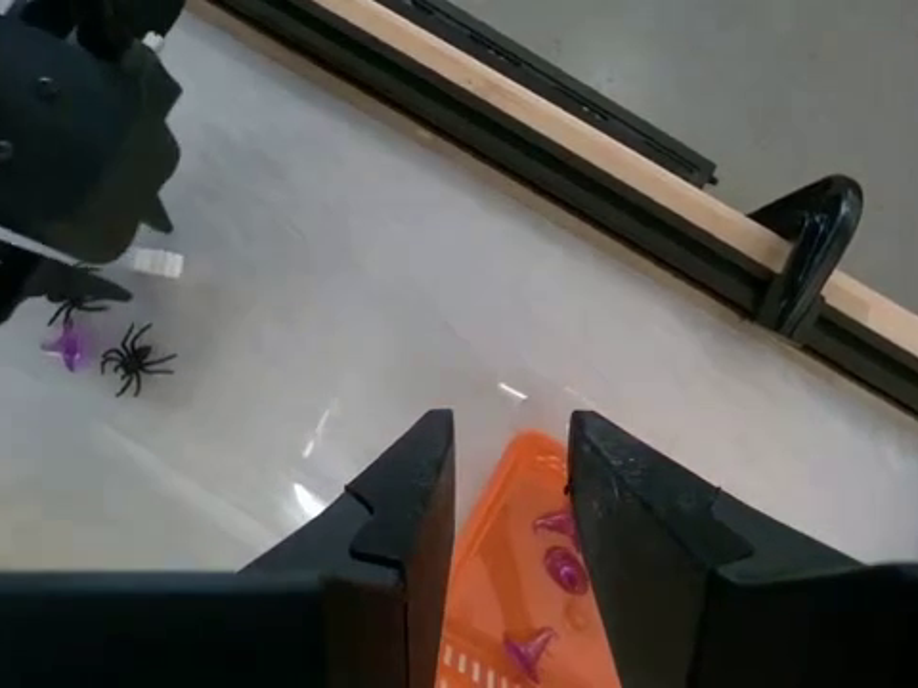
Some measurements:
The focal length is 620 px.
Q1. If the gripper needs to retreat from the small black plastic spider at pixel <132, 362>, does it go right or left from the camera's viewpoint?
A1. Right

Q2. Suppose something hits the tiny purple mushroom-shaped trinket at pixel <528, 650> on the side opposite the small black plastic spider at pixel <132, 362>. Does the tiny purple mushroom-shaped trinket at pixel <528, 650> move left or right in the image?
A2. Left

